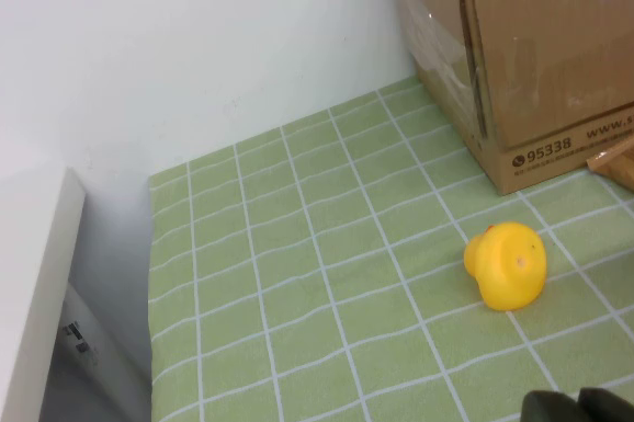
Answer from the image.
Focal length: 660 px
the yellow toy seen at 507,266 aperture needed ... 0.042m
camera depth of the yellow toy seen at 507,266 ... 0.365m
